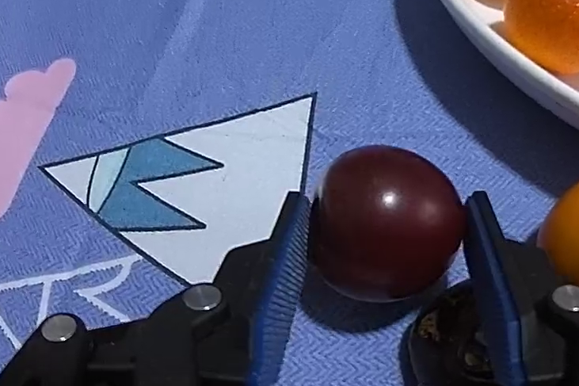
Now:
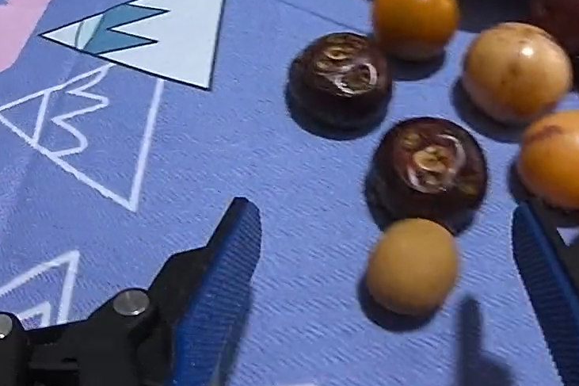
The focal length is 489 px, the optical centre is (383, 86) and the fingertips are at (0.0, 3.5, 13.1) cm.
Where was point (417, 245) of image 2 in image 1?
out of view
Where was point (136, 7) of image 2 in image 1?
[176, 148]
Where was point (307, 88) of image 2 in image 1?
out of view
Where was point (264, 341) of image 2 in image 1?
out of view
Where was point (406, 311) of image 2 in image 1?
out of view
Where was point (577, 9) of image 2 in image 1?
out of view
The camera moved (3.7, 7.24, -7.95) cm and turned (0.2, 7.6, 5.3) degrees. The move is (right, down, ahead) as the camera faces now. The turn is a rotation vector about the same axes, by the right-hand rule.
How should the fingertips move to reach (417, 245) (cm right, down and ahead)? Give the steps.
In image 1: out of view, so can't triangulate
Estimated depth ≈ 13.2 cm
Right of the camera ≈ 1.0 cm
Down from the camera ≈ 4.5 cm
From the fingertips = (right, down, depth) - fingertips = (1.0, 4.5, 13.2) - (0.0, 3.5, 13.1) = (1.0, 1.0, 0.1) cm
Between the fingers? yes
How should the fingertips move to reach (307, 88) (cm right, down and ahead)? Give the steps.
In image 1: out of view, so can't triangulate
Estimated depth ≈ 18.2 cm
Right of the camera = (x - centre x) · depth / focal length = (307 - 383) · 18.2 / 489 = -2.8 cm
Down from the camera = (y - centre y) · depth / focal length = (88 - 86) · 18.2 / 489 = 0.1 cm
From the fingertips = (right, down, depth) - fingertips = (-2.8, 0.1, 18.2) - (0.0, 3.5, 13.1) = (-2.8, -3.4, 5.1) cm
Between the fingers? no
